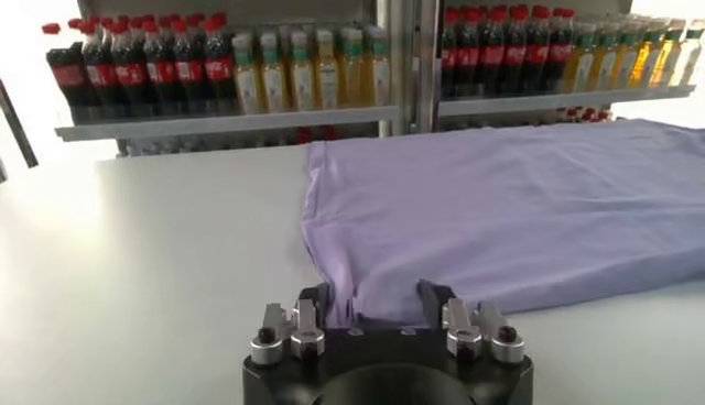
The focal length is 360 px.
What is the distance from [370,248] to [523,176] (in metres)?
0.219

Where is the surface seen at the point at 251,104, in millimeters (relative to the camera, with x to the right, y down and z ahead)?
(-273, -282, 981)

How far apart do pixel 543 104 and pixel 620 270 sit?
3.348 feet

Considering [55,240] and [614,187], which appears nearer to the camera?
[55,240]

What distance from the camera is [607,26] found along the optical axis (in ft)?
3.465

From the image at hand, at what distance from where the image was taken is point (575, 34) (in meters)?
1.061

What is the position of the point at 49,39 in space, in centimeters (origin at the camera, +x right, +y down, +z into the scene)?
(-73.0, -40.7, 86.7)

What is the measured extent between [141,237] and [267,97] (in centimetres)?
75.2

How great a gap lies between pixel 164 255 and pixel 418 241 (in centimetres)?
20.1

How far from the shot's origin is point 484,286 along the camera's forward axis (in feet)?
0.800

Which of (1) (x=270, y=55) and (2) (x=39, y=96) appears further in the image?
(2) (x=39, y=96)

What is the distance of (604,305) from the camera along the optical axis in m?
0.226

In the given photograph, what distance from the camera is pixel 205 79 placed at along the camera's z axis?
0.948m

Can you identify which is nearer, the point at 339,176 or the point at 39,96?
the point at 339,176

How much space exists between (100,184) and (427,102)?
751mm

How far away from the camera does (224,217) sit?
0.335 metres

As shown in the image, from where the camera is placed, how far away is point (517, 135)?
51.6 centimetres

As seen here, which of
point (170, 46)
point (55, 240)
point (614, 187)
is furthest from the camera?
point (170, 46)

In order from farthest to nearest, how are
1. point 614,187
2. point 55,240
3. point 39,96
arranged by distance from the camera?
point 39,96 > point 614,187 > point 55,240

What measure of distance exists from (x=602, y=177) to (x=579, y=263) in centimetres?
18.6

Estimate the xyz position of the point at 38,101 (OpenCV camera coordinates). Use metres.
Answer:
(-0.937, -0.317, 1.072)

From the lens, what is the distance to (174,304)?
236mm

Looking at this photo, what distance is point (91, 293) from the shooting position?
9.76 inches
